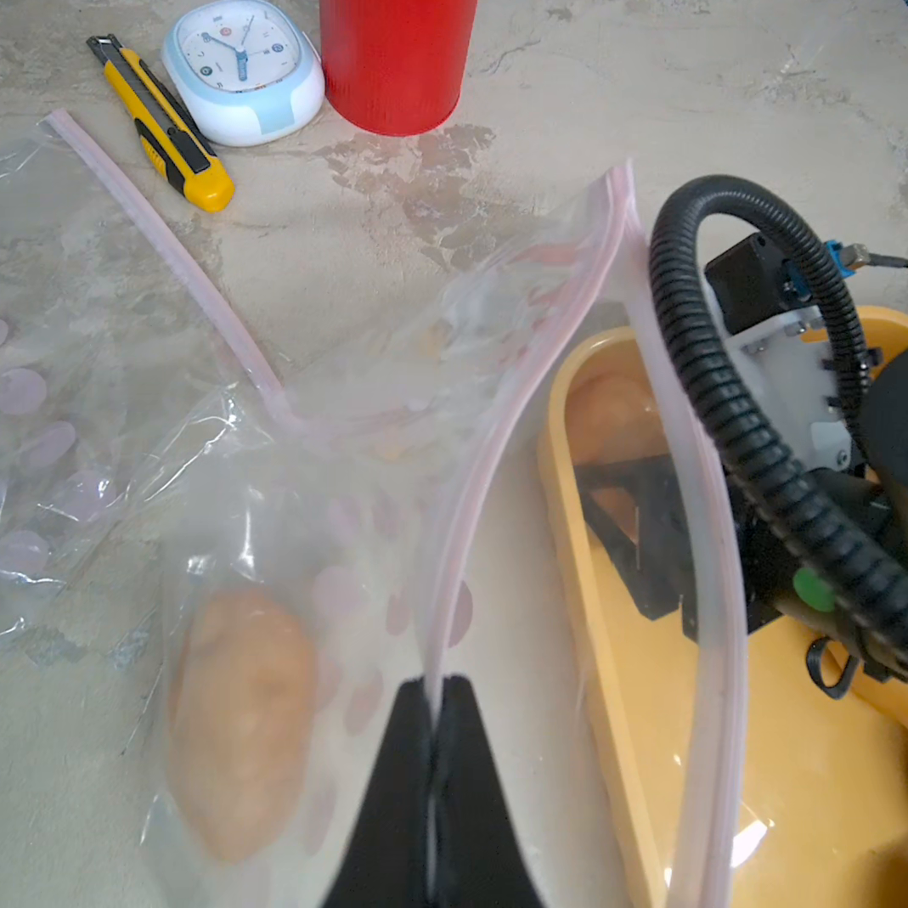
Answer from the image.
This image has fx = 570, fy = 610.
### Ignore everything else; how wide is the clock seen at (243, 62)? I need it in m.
~0.095 m

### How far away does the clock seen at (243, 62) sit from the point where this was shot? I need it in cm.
~38.7 cm

